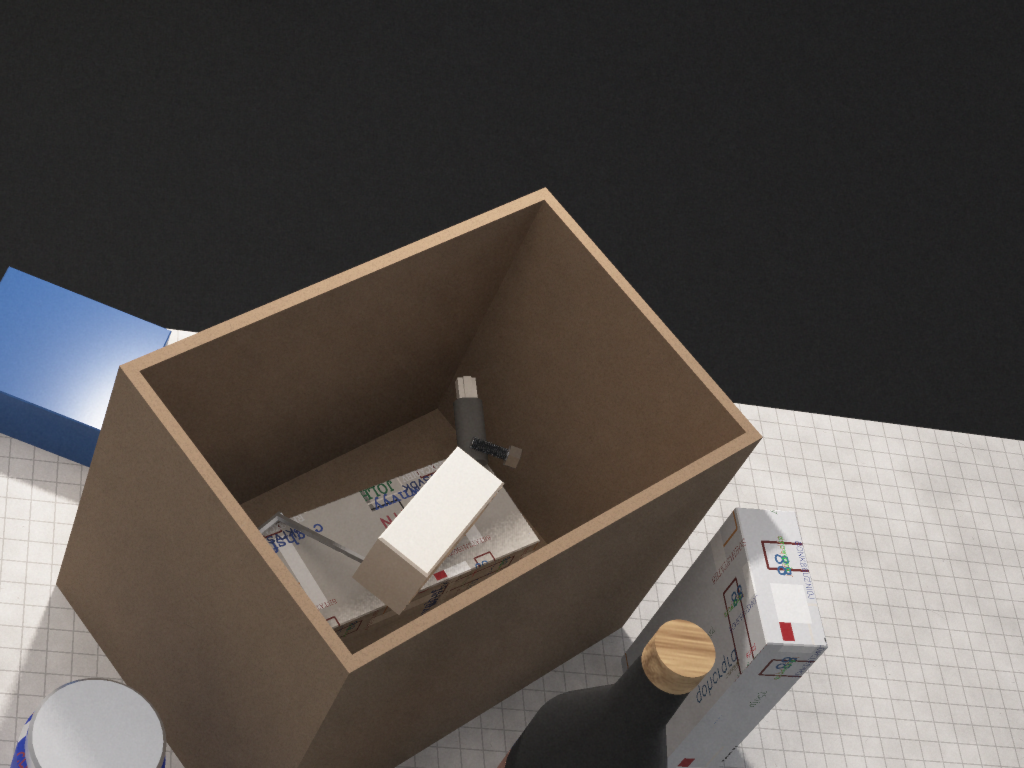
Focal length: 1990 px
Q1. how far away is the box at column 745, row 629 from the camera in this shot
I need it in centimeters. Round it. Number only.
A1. 111

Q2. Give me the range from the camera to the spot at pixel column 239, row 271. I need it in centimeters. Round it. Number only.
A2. 222

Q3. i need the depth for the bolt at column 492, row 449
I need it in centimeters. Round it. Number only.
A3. 122

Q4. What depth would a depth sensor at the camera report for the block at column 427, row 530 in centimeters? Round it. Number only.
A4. 108

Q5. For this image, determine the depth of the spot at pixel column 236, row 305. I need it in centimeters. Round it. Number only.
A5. 219

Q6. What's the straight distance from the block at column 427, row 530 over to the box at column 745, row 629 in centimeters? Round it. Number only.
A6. 19

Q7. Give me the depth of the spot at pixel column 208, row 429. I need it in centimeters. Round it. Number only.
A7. 112

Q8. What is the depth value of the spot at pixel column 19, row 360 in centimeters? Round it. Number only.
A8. 121

